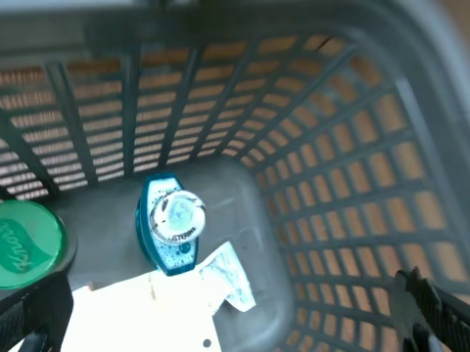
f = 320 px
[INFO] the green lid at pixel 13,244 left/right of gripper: Left.
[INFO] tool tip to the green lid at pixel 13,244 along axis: 11.5 centimetres.
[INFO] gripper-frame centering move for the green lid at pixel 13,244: 16.1 centimetres to the left, 7.5 centimetres down.
